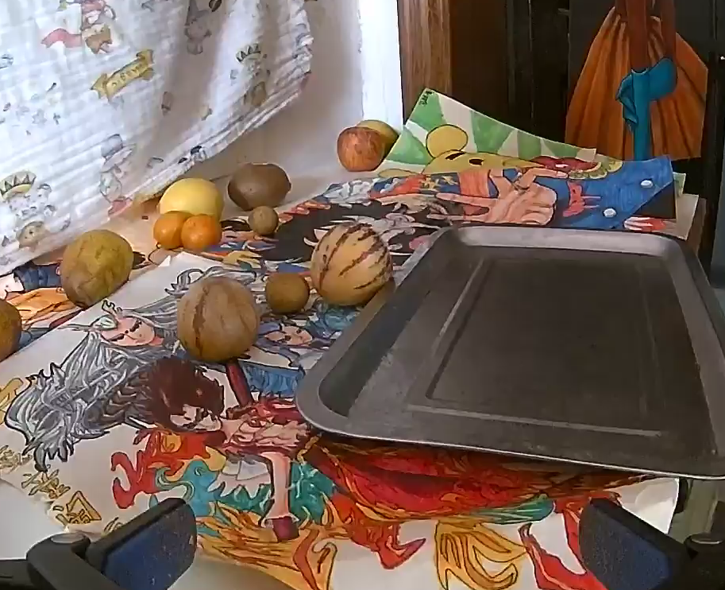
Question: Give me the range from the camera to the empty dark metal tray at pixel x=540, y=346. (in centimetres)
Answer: 30.8 cm.

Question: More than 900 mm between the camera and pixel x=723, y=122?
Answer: Yes.

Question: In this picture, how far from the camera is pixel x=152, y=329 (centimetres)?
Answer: 35.8 cm.

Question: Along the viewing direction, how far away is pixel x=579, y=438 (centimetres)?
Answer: 23.0 cm.

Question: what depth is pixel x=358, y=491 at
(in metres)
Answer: 0.211 m.

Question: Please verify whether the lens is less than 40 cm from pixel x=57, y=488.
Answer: Yes.

